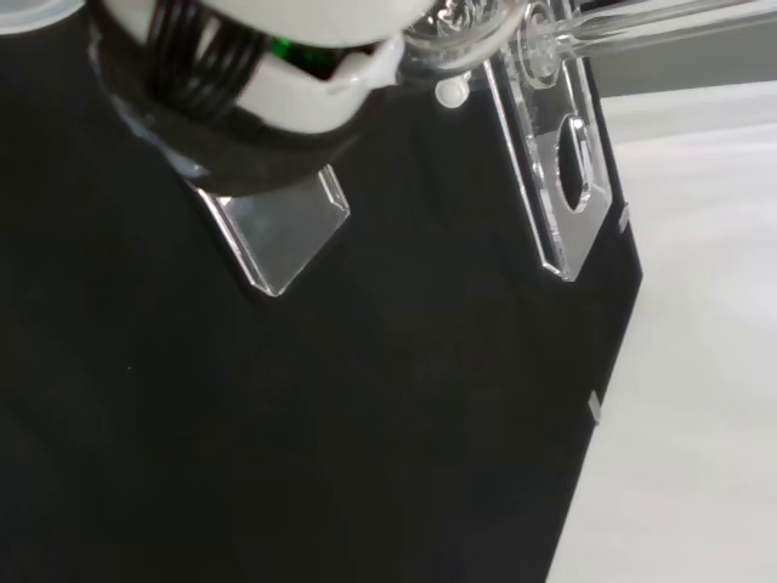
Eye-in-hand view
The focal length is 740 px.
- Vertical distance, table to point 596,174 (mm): 184
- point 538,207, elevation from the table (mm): 176
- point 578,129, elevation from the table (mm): 183
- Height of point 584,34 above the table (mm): 201
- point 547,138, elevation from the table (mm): 180
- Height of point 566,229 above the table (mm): 184
